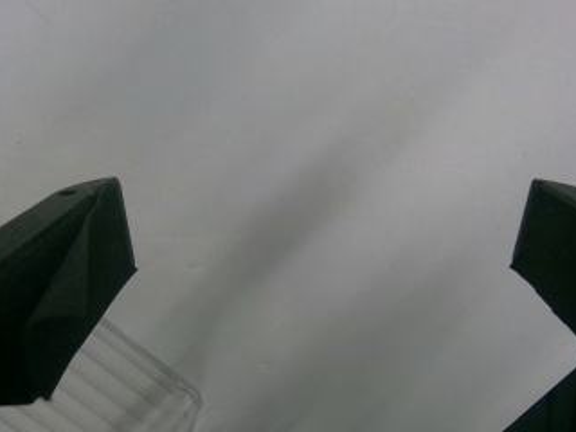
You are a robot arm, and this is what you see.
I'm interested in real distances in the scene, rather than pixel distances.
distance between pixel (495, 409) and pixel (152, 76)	9 inches
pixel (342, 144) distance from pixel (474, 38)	3 inches
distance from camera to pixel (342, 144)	7 inches
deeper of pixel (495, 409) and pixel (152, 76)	pixel (495, 409)
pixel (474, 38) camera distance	6 inches
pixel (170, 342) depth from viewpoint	7 inches
